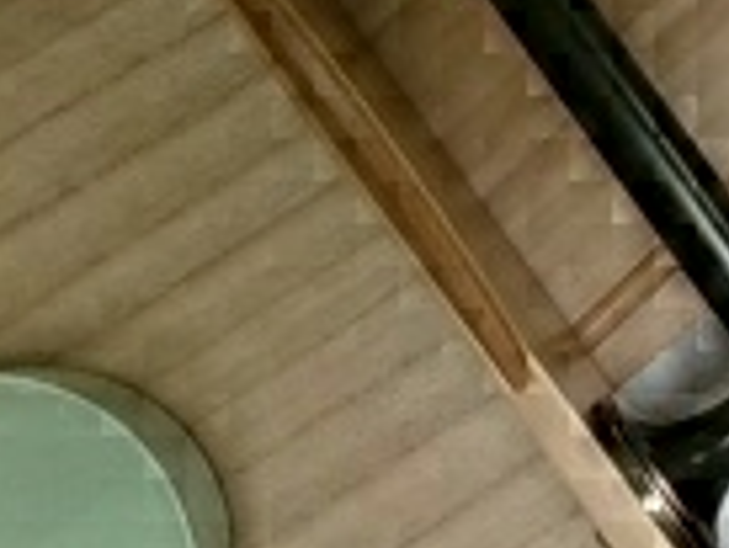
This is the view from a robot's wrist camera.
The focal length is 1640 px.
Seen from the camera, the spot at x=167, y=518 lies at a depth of 49.4 centimetres.
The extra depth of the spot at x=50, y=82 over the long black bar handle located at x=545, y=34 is 8.4 centimetres.
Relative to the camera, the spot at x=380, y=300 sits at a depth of 48.2 centimetres.
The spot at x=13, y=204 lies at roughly 49.9 centimetres from the camera.
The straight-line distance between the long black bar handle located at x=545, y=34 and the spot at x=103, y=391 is 15.4 centimetres.
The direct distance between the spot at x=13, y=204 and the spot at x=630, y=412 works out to 18.9 centimetres.
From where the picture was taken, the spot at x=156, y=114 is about 49.0 centimetres away.
